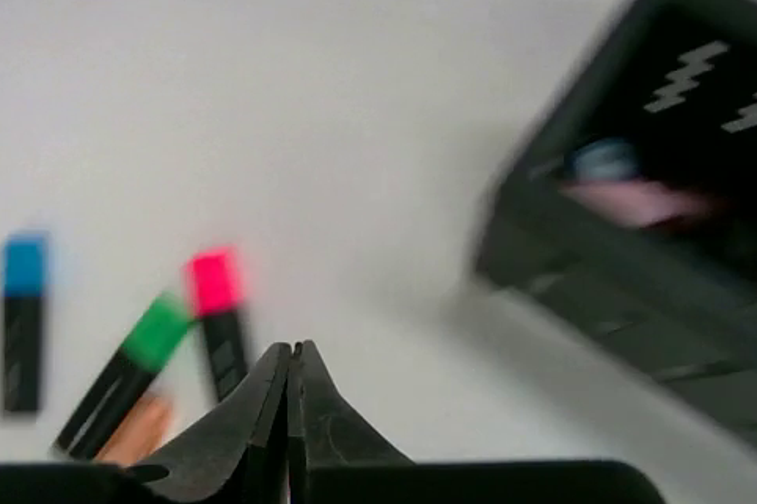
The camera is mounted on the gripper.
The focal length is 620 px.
**Question:** The blue-capped marker at pixel <24, 252> width?
**Answer:** about 0.023 m

**Question:** Find which of the blue-capped marker at pixel <24, 252> and the black organizer box at pixel <691, 283> lies farther from the camera.
**Answer:** the blue-capped marker

**Question:** How far off is the black organizer box at pixel <691, 283> from the blue-capped marker at pixel <24, 252>?
**Answer:** about 0.332 m

**Question:** What's the physical length of the blue-capped marker at pixel <24, 252>?
**Answer:** about 0.103 m

